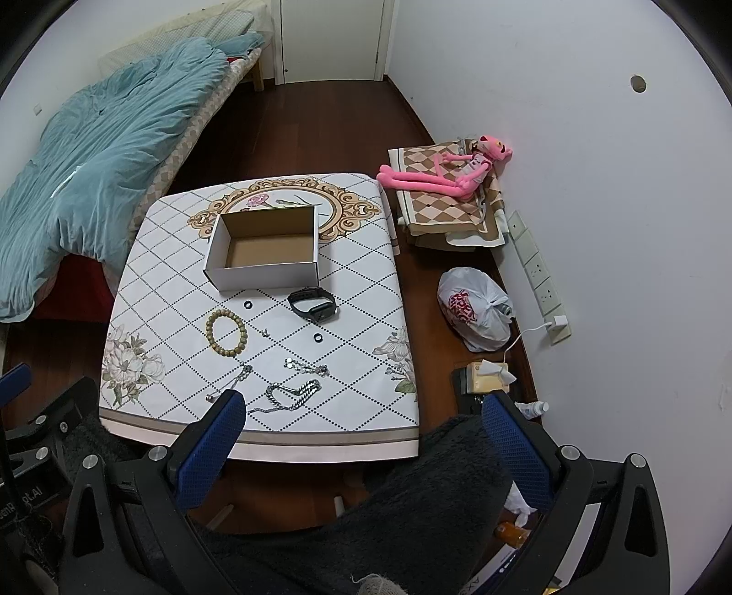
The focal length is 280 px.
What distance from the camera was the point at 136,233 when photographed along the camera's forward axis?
508 millimetres

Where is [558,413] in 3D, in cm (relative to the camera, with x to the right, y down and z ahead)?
(57.5, 30.3, 64.8)

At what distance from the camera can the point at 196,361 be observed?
1.263ft

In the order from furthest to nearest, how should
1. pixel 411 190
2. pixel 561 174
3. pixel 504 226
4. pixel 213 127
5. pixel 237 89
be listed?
pixel 237 89 → pixel 213 127 → pixel 411 190 → pixel 504 226 → pixel 561 174

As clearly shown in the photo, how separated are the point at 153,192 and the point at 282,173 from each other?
2.454 ft

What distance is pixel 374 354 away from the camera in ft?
1.367

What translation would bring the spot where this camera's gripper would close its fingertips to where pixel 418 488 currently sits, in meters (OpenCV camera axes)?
(0.069, 0.190, 0.178)

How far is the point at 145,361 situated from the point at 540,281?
0.987m

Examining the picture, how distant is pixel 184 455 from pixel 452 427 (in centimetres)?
40.1

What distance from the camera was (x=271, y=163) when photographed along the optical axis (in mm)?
1236

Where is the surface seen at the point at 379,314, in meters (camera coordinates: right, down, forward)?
(0.025, 0.004, 0.445)

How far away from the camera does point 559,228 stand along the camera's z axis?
609 mm

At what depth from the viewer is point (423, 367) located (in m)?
0.867

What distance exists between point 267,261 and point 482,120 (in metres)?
0.959

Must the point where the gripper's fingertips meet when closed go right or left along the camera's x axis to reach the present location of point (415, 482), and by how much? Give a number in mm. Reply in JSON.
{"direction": "right", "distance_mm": 65}

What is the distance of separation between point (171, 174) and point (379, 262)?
2.273 feet

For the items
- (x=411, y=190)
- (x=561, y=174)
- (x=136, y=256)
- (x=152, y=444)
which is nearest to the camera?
(x=152, y=444)

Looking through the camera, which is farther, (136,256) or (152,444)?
(136,256)

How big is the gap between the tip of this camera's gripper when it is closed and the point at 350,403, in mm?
272

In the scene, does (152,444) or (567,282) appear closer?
(152,444)

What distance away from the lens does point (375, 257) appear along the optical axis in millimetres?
491

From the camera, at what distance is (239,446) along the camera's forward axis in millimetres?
341

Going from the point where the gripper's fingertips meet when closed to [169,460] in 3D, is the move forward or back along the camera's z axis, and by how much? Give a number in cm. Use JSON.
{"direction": "back", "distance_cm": 6.9}

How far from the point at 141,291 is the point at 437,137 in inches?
57.46

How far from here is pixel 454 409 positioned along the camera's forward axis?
81.4cm

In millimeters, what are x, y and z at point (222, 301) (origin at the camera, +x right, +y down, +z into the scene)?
(-237, -16, 431)

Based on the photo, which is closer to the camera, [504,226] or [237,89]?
[504,226]
